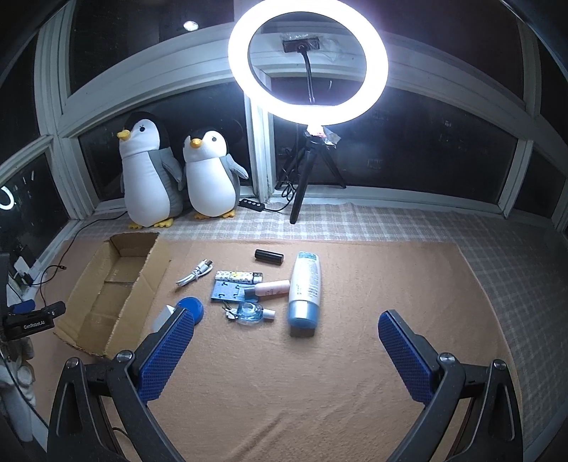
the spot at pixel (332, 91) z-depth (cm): 39.0
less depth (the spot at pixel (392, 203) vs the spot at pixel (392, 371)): spot at pixel (392, 371)
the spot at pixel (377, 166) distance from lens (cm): 52.6
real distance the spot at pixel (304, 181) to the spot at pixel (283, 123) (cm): 15.6
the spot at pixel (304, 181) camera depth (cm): 44.6
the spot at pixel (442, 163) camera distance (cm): 48.5
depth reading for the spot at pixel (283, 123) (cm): 45.4
